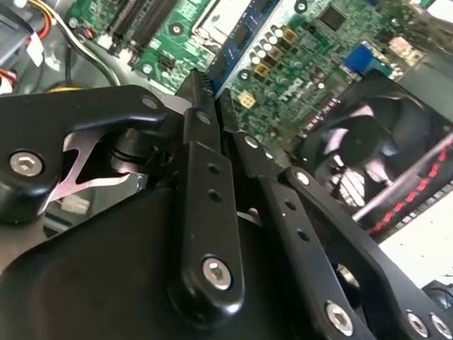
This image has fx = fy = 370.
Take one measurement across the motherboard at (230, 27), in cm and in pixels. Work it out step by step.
Actual span ≈ 26.4 cm
Edge pixels: (77, 27), (433, 27)
Apparent span = 433 - 77 = 356 px
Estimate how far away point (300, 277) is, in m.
0.07
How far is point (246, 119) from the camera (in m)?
0.35
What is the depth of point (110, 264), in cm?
6.6
